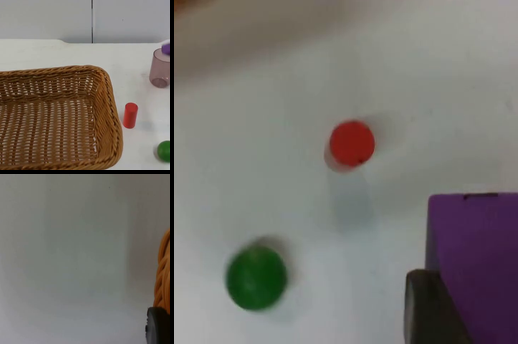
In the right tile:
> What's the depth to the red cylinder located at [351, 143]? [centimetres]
27.9 centimetres
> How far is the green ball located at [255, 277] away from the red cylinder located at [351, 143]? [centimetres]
11.0 centimetres
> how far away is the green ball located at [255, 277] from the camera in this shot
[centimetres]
28.8 centimetres
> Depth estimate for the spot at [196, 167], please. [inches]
12.8 inches
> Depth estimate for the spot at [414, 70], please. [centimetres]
34.8 centimetres
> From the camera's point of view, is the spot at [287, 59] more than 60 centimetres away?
No
